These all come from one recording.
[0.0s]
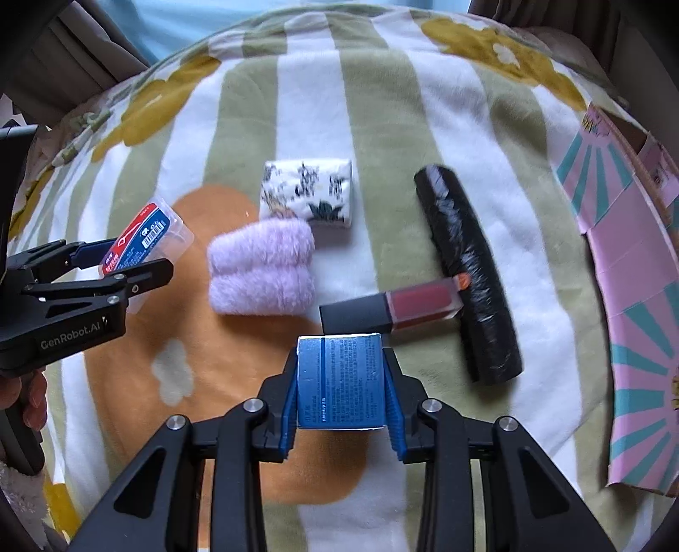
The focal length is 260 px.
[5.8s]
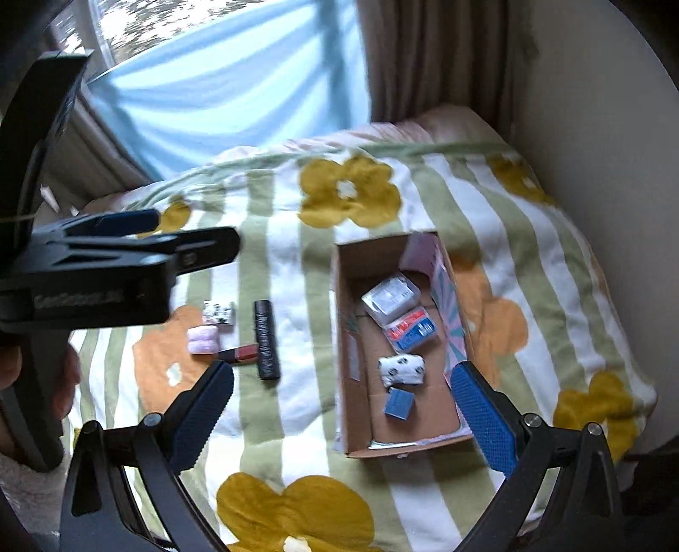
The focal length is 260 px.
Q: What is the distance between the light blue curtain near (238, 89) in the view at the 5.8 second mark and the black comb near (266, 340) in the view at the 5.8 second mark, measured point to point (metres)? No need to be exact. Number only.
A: 0.95
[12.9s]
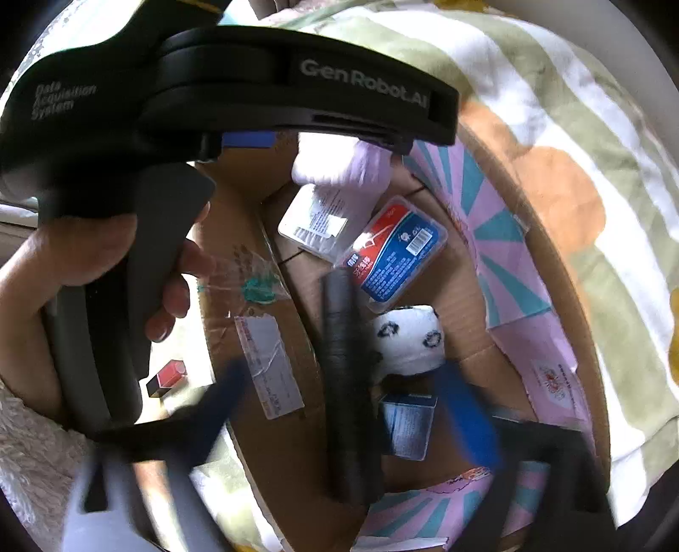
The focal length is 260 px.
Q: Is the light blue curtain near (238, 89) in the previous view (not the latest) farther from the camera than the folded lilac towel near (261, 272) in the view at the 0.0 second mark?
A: Yes
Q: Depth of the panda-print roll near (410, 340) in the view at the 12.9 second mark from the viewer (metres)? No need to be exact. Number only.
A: 0.15
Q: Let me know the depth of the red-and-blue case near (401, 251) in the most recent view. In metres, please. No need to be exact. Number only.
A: 0.18
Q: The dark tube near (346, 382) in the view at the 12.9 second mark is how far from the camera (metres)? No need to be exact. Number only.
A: 0.16
